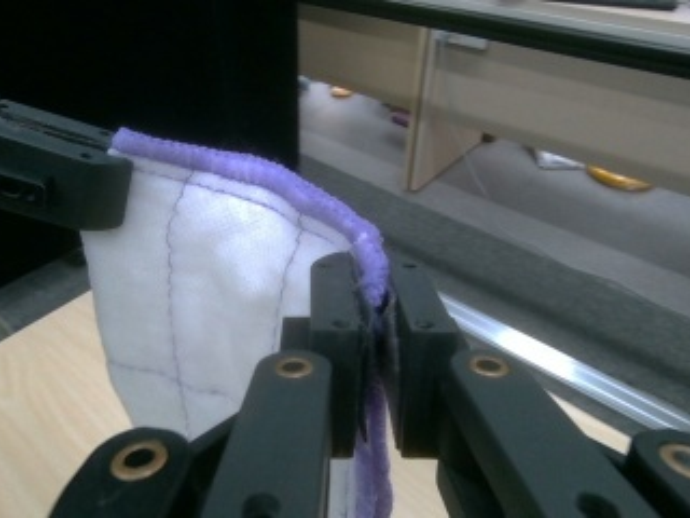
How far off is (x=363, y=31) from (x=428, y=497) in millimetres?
1630

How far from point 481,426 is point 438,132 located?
73.78 inches

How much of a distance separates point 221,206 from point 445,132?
185.9cm

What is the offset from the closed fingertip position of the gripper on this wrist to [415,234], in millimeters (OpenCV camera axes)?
(244, -95, 1573)

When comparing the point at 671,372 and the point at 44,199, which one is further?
the point at 671,372

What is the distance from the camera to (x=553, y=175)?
2.011 metres

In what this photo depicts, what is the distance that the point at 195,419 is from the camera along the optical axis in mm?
171

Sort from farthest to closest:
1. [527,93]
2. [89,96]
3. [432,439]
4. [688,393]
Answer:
[527,93], [688,393], [89,96], [432,439]

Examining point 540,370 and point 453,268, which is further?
point 453,268

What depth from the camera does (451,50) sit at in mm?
1515

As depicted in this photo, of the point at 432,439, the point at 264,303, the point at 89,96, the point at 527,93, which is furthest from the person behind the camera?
the point at 527,93

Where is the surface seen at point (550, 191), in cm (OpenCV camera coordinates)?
(82.0, -27.2, 192.1)

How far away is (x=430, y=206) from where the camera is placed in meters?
1.818

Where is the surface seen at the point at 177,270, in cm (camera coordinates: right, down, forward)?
(-5.1, 0.4, 13.9)

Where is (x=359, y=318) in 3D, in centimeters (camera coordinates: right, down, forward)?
(0.2, 1.0, 7.9)

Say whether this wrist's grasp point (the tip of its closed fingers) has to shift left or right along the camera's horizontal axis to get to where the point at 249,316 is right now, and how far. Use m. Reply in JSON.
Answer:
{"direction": "left", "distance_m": 0.030}

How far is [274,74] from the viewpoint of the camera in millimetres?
1362

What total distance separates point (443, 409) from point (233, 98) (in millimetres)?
1514

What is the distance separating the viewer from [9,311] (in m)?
1.347

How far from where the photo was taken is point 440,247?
1633mm

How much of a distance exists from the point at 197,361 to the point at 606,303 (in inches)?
60.56

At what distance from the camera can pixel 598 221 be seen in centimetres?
177.4

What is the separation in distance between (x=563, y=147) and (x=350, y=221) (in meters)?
1.551

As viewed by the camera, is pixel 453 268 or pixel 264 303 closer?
pixel 264 303

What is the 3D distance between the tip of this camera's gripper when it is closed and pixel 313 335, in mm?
38

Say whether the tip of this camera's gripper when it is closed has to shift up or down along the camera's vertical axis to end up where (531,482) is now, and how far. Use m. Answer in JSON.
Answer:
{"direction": "down", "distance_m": 0.017}

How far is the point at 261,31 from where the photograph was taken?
1286mm
